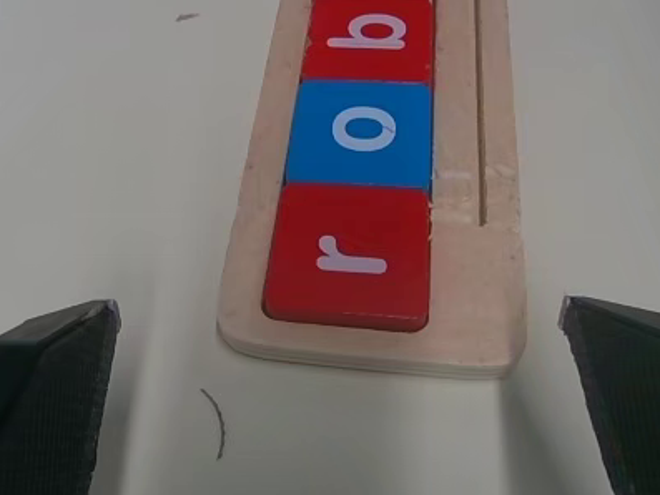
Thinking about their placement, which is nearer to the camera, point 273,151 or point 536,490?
point 536,490

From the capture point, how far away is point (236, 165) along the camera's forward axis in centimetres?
15.4

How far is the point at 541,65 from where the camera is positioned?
17.0cm

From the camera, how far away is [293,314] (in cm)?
12.6

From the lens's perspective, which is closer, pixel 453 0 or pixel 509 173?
pixel 509 173

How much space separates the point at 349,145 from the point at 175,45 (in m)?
0.07

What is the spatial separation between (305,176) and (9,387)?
85 millimetres

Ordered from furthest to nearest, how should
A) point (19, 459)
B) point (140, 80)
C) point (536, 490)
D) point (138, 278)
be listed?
point (140, 80), point (138, 278), point (536, 490), point (19, 459)

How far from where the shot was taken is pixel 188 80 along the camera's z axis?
17.1 centimetres

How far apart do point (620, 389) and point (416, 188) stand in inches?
2.42

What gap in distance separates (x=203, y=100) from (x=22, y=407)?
0.372ft

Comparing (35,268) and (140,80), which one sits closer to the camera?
(35,268)

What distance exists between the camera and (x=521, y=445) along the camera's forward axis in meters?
0.12

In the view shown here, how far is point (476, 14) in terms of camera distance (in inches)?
7.01

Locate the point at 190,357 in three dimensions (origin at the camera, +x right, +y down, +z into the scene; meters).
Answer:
(-0.028, 0.022, 0.130)

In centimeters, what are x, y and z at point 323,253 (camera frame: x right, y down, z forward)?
(-0.2, 0.1, 13.0)

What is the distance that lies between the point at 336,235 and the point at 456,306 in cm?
2.7

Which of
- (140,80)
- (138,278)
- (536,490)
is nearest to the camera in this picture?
(536,490)

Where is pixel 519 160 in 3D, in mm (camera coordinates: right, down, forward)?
(43, -20, 153)

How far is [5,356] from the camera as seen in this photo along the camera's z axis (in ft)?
0.24

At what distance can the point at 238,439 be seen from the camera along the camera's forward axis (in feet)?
0.40

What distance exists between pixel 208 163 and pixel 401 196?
0.158 feet

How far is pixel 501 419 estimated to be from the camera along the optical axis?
0.12 meters
